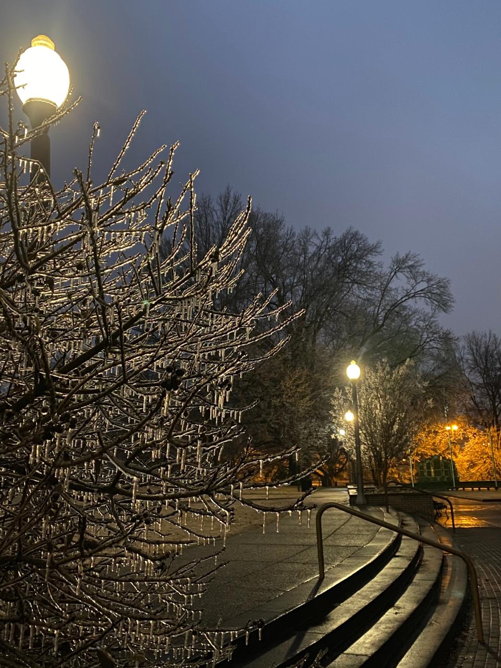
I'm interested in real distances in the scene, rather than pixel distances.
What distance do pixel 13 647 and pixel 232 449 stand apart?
24.2m

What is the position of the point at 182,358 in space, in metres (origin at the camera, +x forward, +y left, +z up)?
(3.60, 0.40, -0.15)

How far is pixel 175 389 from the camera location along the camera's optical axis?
221 centimetres

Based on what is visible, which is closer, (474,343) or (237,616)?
(237,616)

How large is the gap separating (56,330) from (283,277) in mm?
30137

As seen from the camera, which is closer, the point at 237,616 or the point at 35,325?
the point at 35,325

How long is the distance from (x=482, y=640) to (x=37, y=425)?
18.3ft

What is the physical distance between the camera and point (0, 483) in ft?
10.7

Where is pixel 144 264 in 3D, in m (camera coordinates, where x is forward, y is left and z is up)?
(3.60, 0.62, 0.41)

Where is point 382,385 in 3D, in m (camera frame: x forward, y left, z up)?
(26.80, -5.75, -2.26)

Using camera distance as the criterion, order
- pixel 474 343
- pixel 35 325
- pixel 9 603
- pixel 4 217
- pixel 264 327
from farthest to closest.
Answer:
pixel 474 343 → pixel 264 327 → pixel 4 217 → pixel 9 603 → pixel 35 325

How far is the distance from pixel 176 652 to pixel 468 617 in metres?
5.12

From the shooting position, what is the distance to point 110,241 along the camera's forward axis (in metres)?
3.51

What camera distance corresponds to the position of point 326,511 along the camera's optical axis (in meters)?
14.1

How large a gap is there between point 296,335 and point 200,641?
27641mm

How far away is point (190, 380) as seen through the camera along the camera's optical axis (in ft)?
15.4

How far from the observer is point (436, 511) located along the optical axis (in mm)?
20297

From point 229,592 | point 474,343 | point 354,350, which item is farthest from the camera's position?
point 474,343

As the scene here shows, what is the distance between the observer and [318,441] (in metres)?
30.3

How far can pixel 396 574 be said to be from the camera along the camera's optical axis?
788cm

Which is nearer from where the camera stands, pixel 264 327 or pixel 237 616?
pixel 237 616

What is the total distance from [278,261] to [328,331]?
5098mm

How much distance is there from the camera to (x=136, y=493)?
2.66m
